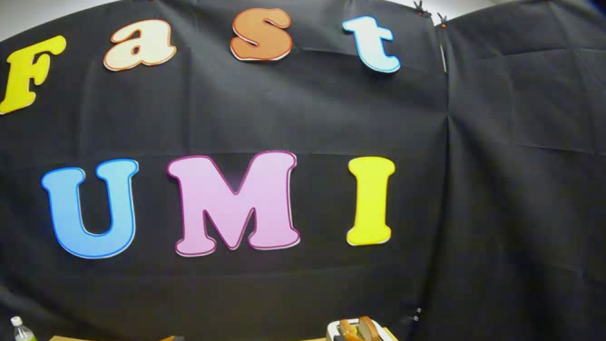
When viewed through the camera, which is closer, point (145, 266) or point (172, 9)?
point (145, 266)

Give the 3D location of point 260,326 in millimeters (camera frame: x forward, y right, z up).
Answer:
(782, -119, -544)

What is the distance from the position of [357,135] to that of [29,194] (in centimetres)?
106.3

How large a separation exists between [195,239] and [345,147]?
1.728ft

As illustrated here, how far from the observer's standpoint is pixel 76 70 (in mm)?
713

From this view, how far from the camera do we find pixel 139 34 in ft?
2.530

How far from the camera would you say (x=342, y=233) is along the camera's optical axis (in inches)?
33.67

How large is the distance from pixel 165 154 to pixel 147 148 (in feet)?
0.195

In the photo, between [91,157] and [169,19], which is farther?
[169,19]

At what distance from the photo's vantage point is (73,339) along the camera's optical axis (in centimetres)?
62.1

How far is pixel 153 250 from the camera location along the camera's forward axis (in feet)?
2.409

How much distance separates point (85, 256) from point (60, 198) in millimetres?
224

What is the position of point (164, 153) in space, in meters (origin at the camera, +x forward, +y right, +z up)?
(0.762, -0.377, 0.066)

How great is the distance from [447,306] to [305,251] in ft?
1.887

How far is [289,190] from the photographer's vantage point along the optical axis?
2.719 feet

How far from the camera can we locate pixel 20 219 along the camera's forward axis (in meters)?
0.633

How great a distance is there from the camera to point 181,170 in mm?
769

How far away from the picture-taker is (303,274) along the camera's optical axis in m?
0.823

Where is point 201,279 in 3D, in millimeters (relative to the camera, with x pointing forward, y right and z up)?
(757, -287, -353)

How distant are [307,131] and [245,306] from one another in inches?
24.45
